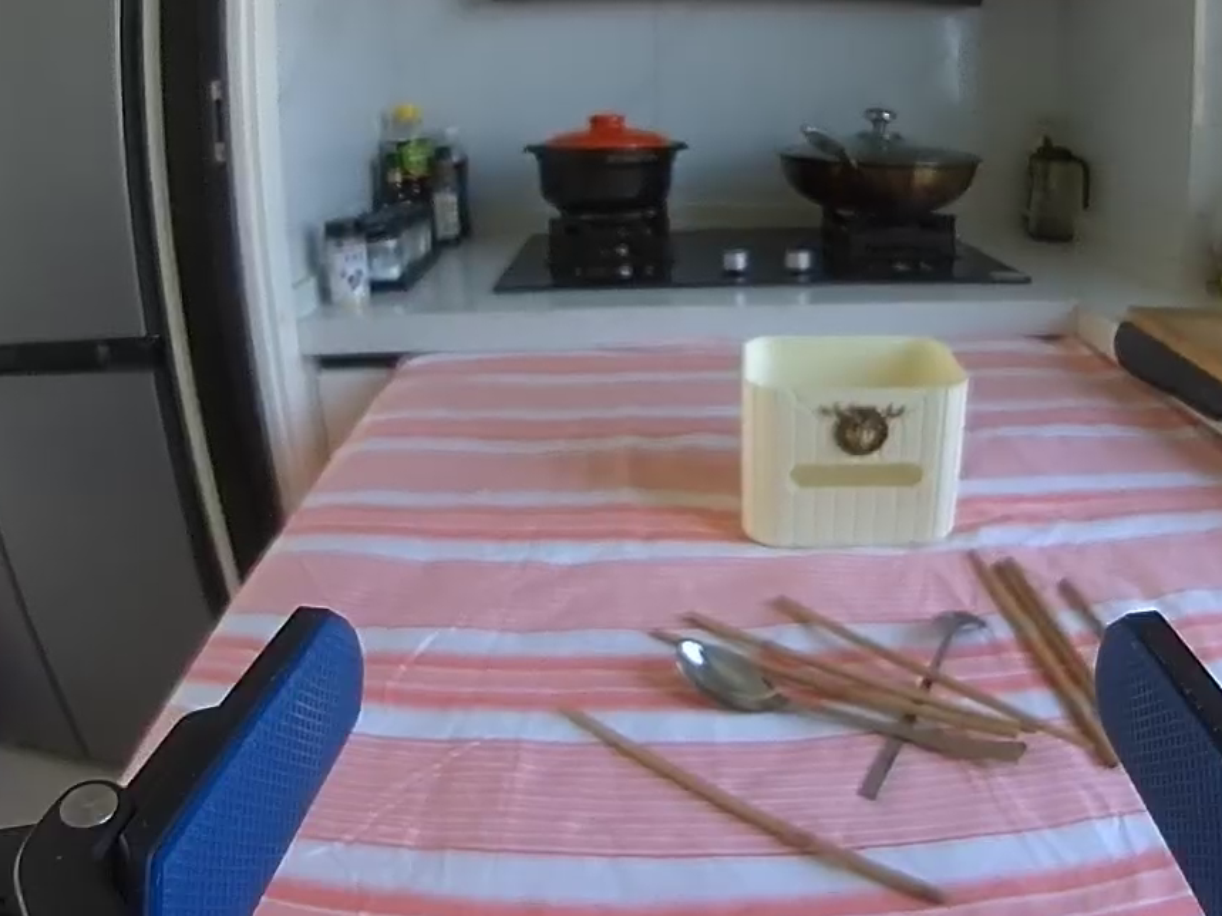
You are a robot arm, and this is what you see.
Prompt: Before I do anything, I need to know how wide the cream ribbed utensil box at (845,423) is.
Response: ~15.9 centimetres

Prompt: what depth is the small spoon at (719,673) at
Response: ~47.7 centimetres

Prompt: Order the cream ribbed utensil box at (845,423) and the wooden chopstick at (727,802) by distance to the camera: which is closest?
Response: the wooden chopstick

